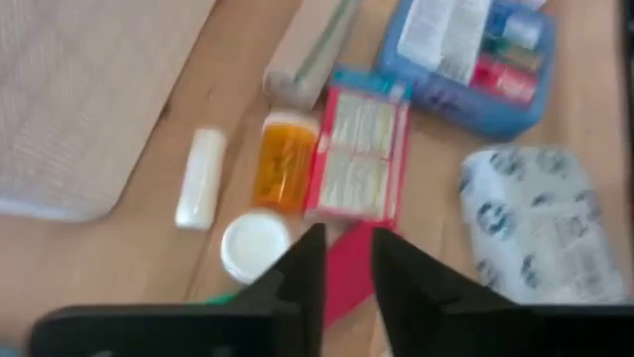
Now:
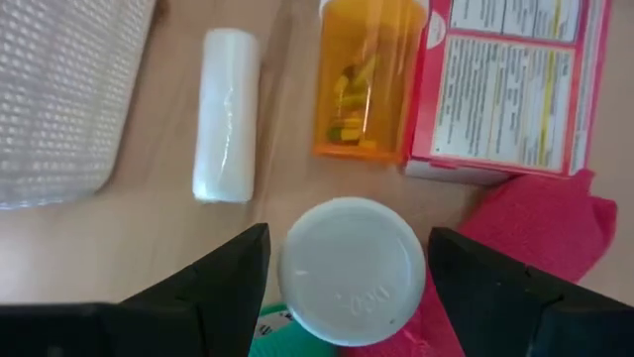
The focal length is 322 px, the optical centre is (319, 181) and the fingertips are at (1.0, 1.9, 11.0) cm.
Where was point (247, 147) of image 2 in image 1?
[212, 196]
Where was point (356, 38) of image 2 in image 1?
[280, 143]
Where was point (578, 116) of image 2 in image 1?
[391, 194]
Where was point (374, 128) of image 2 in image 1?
[287, 191]
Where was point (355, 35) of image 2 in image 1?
[280, 142]
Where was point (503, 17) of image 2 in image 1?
[356, 141]
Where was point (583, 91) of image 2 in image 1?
[394, 183]
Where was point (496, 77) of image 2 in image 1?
[351, 171]
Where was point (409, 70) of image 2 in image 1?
[307, 163]
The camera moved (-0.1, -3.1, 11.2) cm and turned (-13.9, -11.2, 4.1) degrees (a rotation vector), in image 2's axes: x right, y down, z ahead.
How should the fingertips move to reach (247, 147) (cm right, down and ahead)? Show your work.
In image 1: (212, 196)
Lens distortion: small
Without the rotation = (212, 196) rotated by (13.9, 11.2, -4.1) degrees = (276, 123)
Parallax in x = 276 − 247 = 29 px
Pixels from centre = 276 − 319 = -43 px
Depth = (focal length × move right − pixels from centre × move ahead) ÷ parallax = (322 × (-0.1) − (-43) × 11.2) ÷ 29 = (-32.2 − (-481.6)) ÷ 29 = 449.4 ÷ 29 = 15.5 cm
Right of the camera = (x − centre x) × depth ÷ focal length = (247 − 319) × 15.5 ÷ 322 = -3.5 cm
Down from the camera = (y − centre y) × depth ÷ focal length = (147 − 181) × 15.5 ÷ 322 = -1.6 cm
Offset = (right, down, depth) − fingertips = (-3.5, -1.6, 15.5) − (1.0, 1.9, 11.0) = (-4.5, -3.5, 4.5) cm
Between the fingers? no
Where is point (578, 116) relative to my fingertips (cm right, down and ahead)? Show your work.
In image 1: (391, 194)
Lens distortion: small
Without the rotation = (391, 194) rotated by (13.9, 11.2, -4.1) degrees = (462, 105)
Parallax in x = 462 − 578 = -116 px
Pixels from centre = 462 − 319 = 143 px
Depth = (focal length × move right − pixels from centre × move ahead) ÷ parallax = (322 × (-0.1) − 143 × 11.2) ÷ (-116) = (-32.2 − 1601.6) ÷ (-116) = -1633.8 ÷ (-116) = 14.1 cm
Right of the camera ≈ 11.5 cm
Down from the camera ≈ -2.9 cm
Offset = (right, down, depth) − fingertips = (11.5, -2.9, 14.1) − (1.0, 1.9, 11.0) = (10.5, -4.8, 3.1) cm
Between the fingers? no
